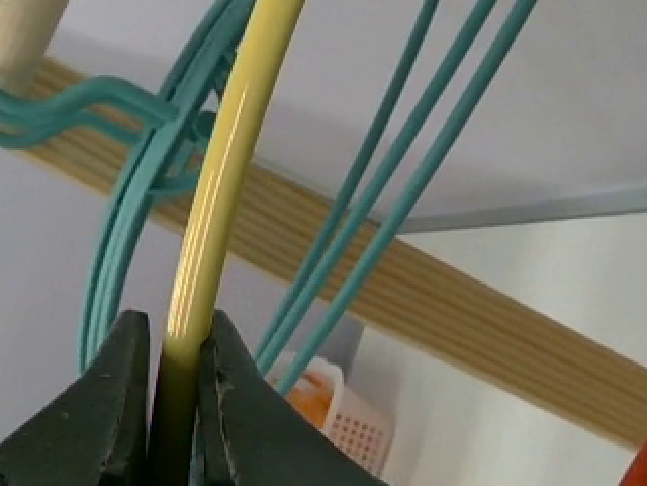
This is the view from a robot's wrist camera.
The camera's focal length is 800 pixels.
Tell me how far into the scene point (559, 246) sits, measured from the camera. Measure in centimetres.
approx. 85.0 centimetres
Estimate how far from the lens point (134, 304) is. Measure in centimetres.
approx. 106.0 centimetres
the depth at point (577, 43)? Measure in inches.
approx. 23.5 inches
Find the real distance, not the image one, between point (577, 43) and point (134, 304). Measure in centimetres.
approx. 67.7 centimetres
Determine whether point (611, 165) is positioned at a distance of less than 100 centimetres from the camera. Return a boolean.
true
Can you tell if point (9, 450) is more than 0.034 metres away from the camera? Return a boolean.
true
